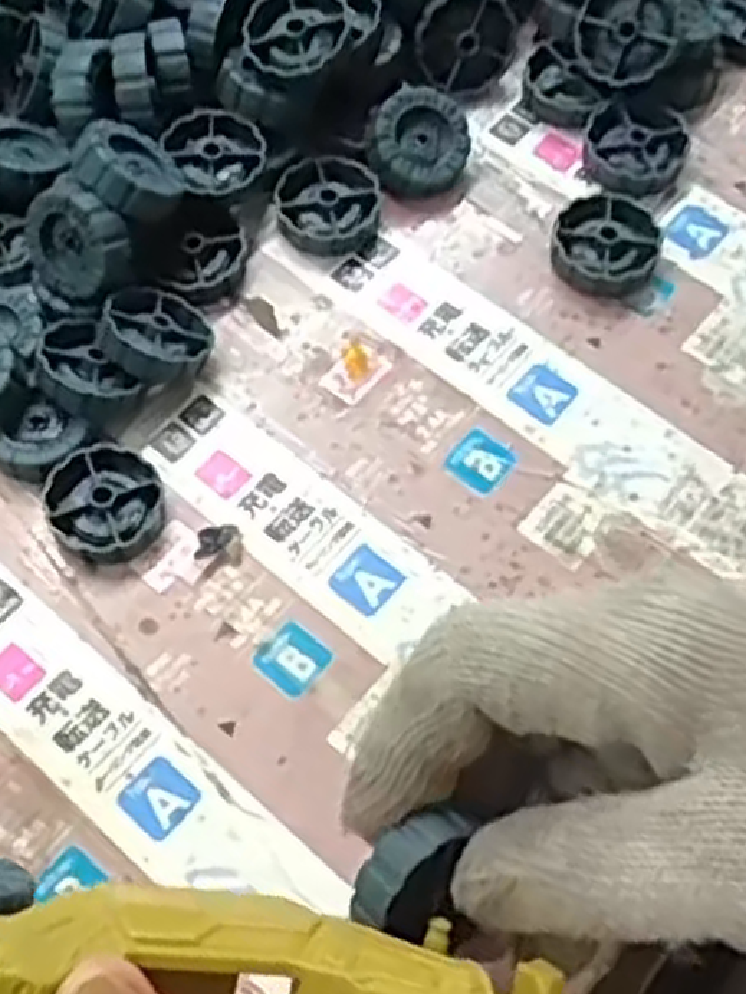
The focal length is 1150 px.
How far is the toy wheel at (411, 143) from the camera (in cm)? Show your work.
Endpoints: (416, 85), (416, 202)
Physical size ≈ 4.5 cm
Apparent size = 202 − 85 = 117 px
Distance = focal length × physical size / apparent size = 1150 × 4.5 / 117 = 44.2 cm
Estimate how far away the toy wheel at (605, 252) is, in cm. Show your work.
Endpoints: (549, 246), (661, 246)
Physical size ≈ 4.2 cm
Apparent size = 661 − 549 = 112 px
Distance = focal length × physical size / apparent size = 1150 × 4.2 / 112 = 43.1 cm
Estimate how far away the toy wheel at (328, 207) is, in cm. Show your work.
Endpoints: (273, 204), (382, 204)
Physical size ≈ 4.2 cm
Apparent size = 382 − 273 = 109 px
Distance = focal length × physical size / apparent size = 1150 × 4.2 / 109 = 44.3 cm
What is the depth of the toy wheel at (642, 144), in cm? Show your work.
Endpoints: (582, 148), (689, 148)
Physical size ≈ 4.1 cm
Apparent size = 689 − 582 = 107 px
Distance = focal length × physical size / apparent size = 1150 × 4.1 / 107 = 44.1 cm
